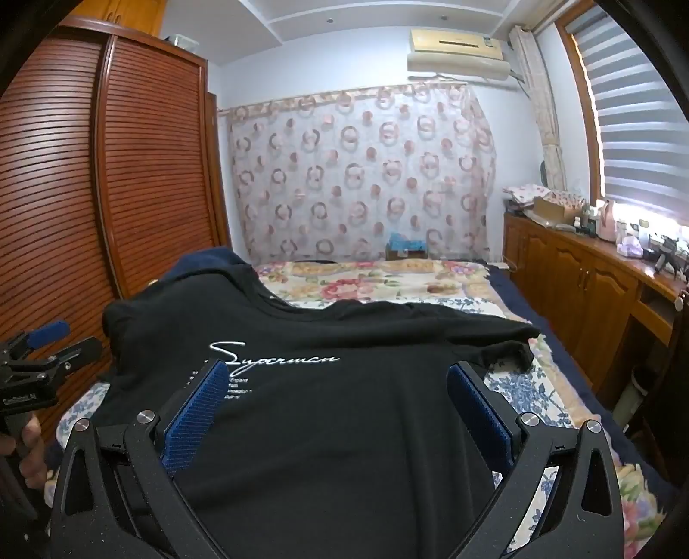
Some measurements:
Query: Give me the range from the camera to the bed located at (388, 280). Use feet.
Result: about 4.4ft
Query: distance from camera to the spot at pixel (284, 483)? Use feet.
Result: about 0.6ft
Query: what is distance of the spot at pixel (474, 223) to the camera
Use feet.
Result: about 6.6ft
